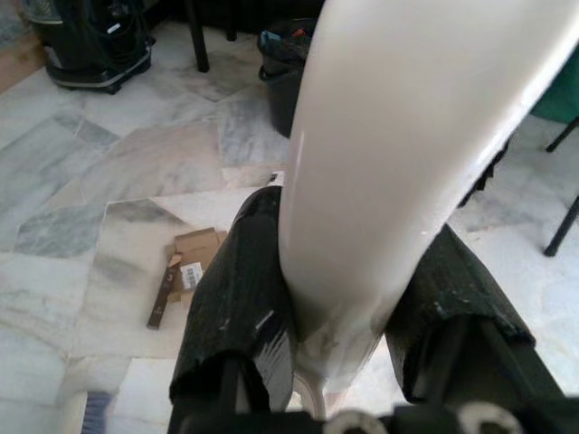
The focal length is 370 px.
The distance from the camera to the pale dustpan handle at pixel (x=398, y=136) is 65 millimeters.
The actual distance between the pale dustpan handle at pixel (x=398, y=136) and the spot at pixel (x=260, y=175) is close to 1003 millimeters.
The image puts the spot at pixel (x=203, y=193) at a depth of 1014 millimeters.
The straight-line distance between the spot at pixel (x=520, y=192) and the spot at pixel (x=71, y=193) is 1255 millimeters.
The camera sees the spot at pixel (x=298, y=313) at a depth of 64 millimeters.
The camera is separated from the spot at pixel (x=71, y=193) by 1017 millimeters.
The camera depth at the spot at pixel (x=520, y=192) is 1023 millimeters.
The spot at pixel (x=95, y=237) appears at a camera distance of 929 millimeters.
